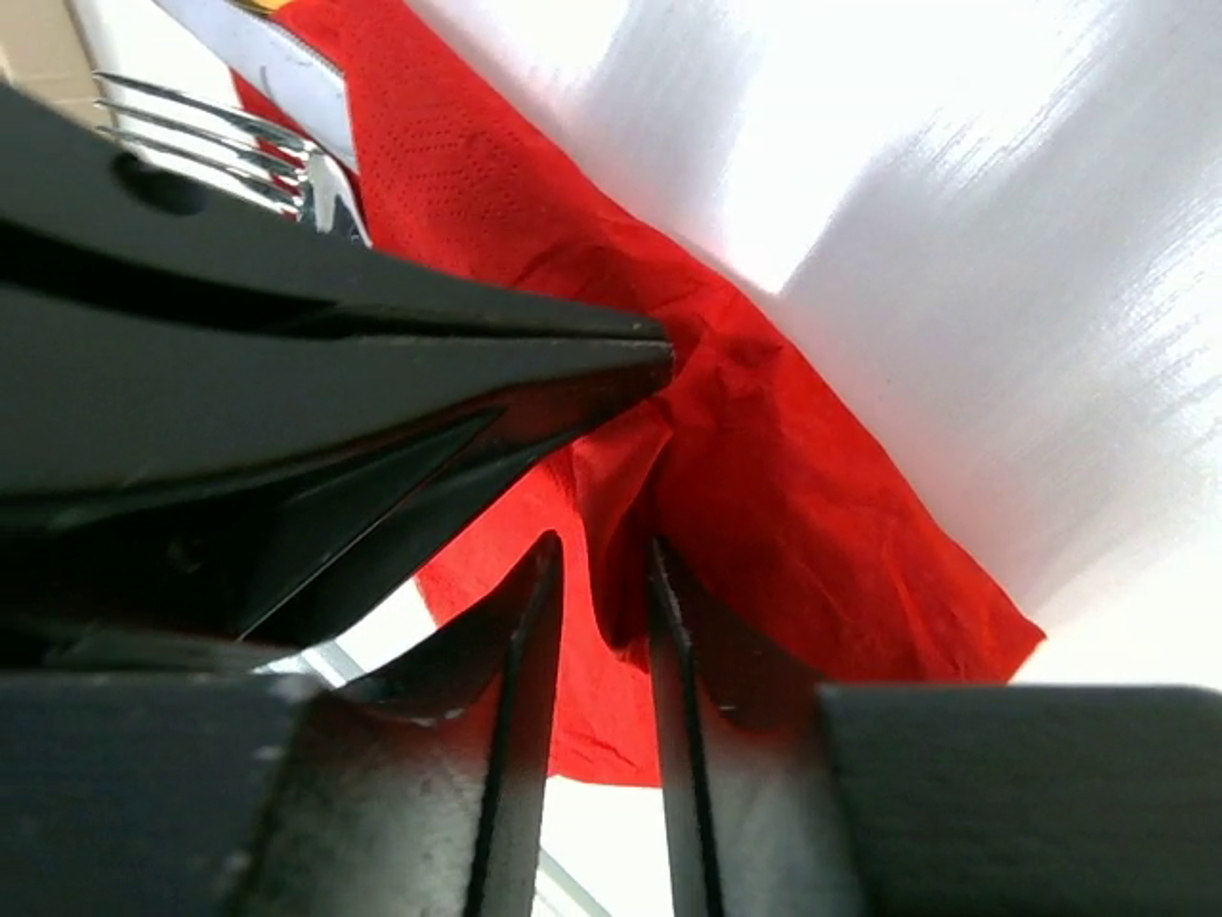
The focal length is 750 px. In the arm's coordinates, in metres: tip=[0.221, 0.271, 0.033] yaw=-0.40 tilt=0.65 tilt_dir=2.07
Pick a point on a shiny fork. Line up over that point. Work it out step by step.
Shiny fork: at (239, 140)
Spot straight below the gripper: (599, 547)
Error right in the image ~ -0.113 m
Error up in the image ~ 0.069 m
Image right, in the arm's axes = (cos(yaw), sin(yaw)) = (cos(-0.40), sin(-0.40)) = (0.921, -0.389)
Image up, in the arm's axes = (-sin(yaw), cos(yaw)) = (0.389, 0.921)
Move = error right * image right + error up * image up = -0.113 * (0.921, -0.389) + 0.069 * (0.389, 0.921) = (-0.077, 0.108) m
New position = tip + move = (0.221, 0.271) + (-0.077, 0.108) = (0.144, 0.379) m
Distance to move = sqrt((-0.077)**2 + 0.108**2) = 0.133 m
Already lined up (within 0.02 m)? 0.133 >= 0.02, so no
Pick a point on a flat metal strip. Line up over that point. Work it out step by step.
Flat metal strip: at (270, 65)
Spot straight below the gripper: (599, 547)
Error right in the image ~ -0.095 m
Error up in the image ~ 0.085 m
Image right, in the arm's axes = (cos(yaw), sin(yaw)) = (cos(-0.40), sin(-0.40)) = (0.921, -0.389)
Image up, in the arm's axes = (-sin(yaw), cos(yaw)) = (0.389, 0.921)
Move = error right * image right + error up * image up = -0.095 * (0.921, -0.389) + 0.085 * (0.389, 0.921) = (-0.054, 0.115) m
New position = tip + move = (0.221, 0.271) + (-0.054, 0.115) = (0.167, 0.386) m
Distance to move = sqrt((-0.054)**2 + 0.115**2) = 0.127 m
Already lined up (within 0.02 m)? 0.127 >= 0.02, so no
